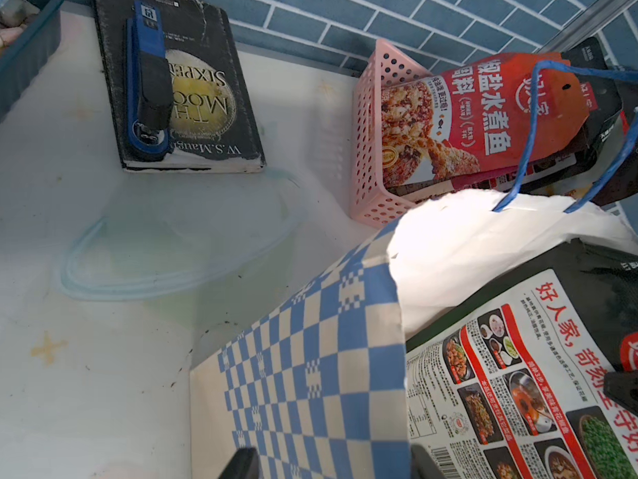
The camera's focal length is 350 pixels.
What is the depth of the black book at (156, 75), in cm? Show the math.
True size ≈ 15.3 cm
Edges: (107, 84), (239, 61)
Size in pixels = √((239 − 107)² + (84 − 61)²) = 134 px
Distance = focal length × true size ÷ size in pixels = 350 × 15.3 ÷ 134 = 40.0 cm
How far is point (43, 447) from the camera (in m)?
0.26
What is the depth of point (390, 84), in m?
0.56
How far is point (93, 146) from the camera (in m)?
0.34
